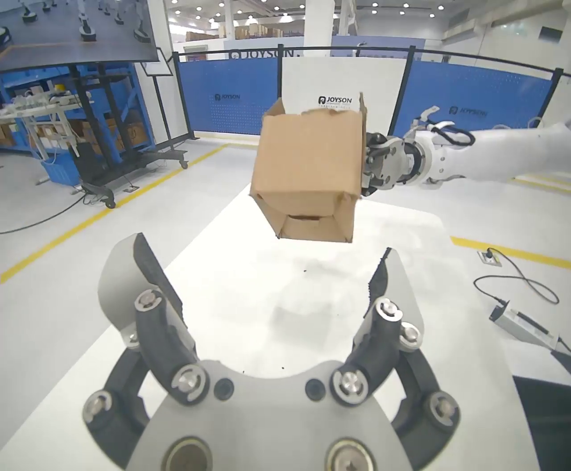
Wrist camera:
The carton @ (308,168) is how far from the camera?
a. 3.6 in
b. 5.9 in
b
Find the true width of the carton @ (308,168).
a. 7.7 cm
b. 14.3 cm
a
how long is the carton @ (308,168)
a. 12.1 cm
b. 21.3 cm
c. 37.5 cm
a
